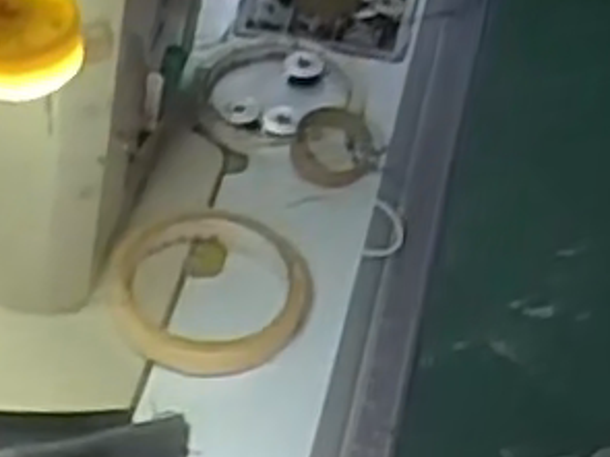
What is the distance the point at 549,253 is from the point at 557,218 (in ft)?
0.14

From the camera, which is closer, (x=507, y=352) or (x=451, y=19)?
(x=451, y=19)

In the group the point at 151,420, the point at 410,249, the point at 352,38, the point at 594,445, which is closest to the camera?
the point at 151,420

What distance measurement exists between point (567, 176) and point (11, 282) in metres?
1.08

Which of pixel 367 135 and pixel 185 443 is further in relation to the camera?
pixel 367 135

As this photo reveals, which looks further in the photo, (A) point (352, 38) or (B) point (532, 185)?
(B) point (532, 185)

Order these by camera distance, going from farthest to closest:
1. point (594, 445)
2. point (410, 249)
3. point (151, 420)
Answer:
point (594, 445) → point (410, 249) → point (151, 420)

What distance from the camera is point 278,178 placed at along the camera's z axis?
2.138 ft

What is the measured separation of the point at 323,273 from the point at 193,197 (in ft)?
0.25

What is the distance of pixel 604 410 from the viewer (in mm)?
1520

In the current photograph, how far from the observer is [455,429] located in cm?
150.4

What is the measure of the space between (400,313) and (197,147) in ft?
0.45

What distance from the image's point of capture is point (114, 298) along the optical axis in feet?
1.87

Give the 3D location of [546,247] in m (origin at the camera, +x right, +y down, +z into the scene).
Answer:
(0.286, 0.023, 1.558)

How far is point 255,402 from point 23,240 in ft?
0.40

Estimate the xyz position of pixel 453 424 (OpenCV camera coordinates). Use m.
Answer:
(0.173, 0.229, 1.508)

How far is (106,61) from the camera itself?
1.539ft

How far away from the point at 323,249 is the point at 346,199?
0.118ft

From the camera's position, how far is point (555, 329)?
1560 mm

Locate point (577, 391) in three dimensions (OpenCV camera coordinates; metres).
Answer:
(0.320, 0.192, 1.534)

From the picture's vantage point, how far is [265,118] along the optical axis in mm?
676

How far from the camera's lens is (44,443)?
524 millimetres

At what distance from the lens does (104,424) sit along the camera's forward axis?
1.771 ft
